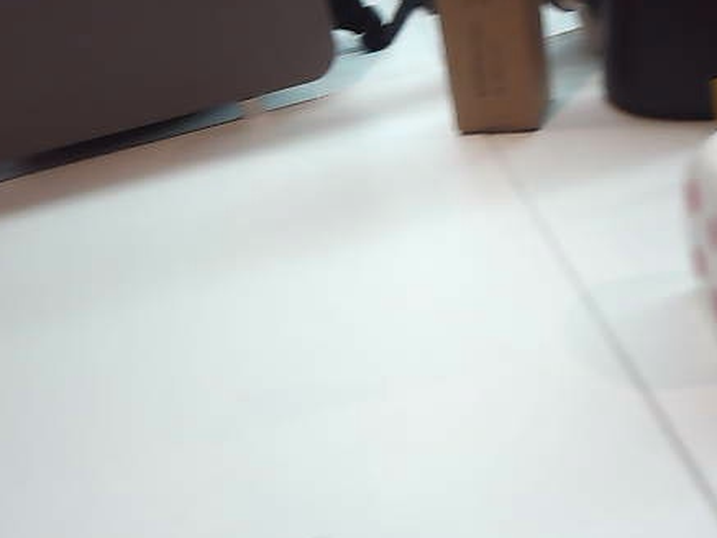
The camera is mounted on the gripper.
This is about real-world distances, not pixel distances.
The spot at pixel (565, 182) is how far from the spot at pixel (107, 438)? The vector from the spot at pixel (107, 438) to the spot at pixel (565, 182) has a length of 30.9 cm.
The spot at pixel (557, 191) is how far from the spot at pixel (647, 448)? The vector from the spot at pixel (647, 448) to the spot at pixel (557, 191) has a length of 22.6 cm.
The spot at pixel (688, 386) is how far from the spot at pixel (619, 289)? The vector from the spot at pixel (619, 289) to the spot at pixel (688, 386) has a length of 7.7 cm.
Find the distance between the spot at pixel (565, 182) and the camera. The photo places the spot at pixel (565, 182) at a depth of 47.5 cm.
camera to the spot at pixel (389, 394) distance pls Measured from the camera, the spot at pixel (389, 394) is 34.3 cm away.
Estimate the distance between the camera and the spot at pixel (619, 289). From the viewpoint of this photo, the spot at pixel (619, 289) is 36.6 cm away.
Checking: how far is the spot at pixel (647, 448) from my camera right now? Seen from the camera, the spot at pixel (647, 448) lies at a depth of 27.7 cm.
